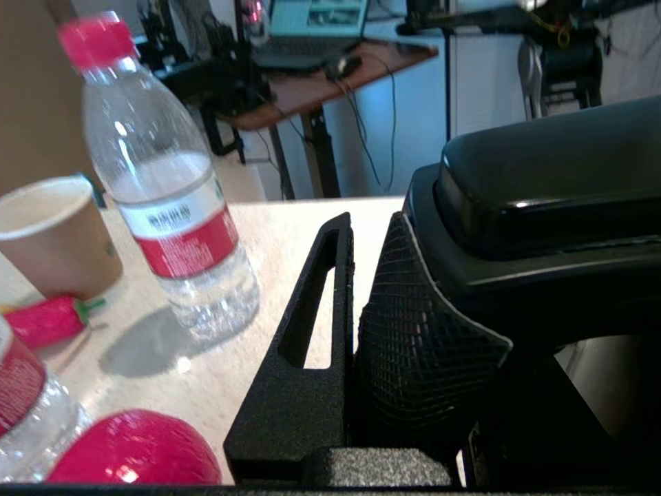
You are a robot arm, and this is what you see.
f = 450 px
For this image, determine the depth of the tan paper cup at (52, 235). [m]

About 0.326 m from the camera.

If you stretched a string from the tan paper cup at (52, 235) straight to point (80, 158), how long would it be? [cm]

I'd say 237.7 cm.

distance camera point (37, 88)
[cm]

Looks like 215.4 cm.

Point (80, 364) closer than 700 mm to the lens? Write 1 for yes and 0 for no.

1

